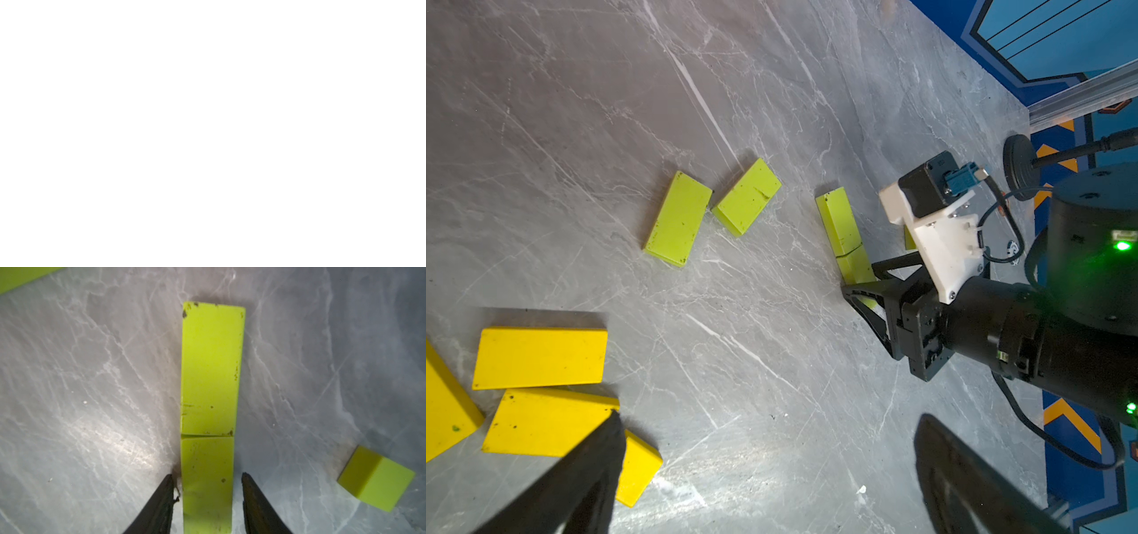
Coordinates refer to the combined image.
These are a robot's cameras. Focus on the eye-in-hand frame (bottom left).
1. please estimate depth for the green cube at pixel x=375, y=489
9.6 centimetres.
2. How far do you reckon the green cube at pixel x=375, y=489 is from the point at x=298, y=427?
5.9 centimetres.
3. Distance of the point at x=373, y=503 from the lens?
9.8 centimetres.
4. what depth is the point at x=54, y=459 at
9.1 centimetres.
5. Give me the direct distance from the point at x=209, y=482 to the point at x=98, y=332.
9.8 centimetres.
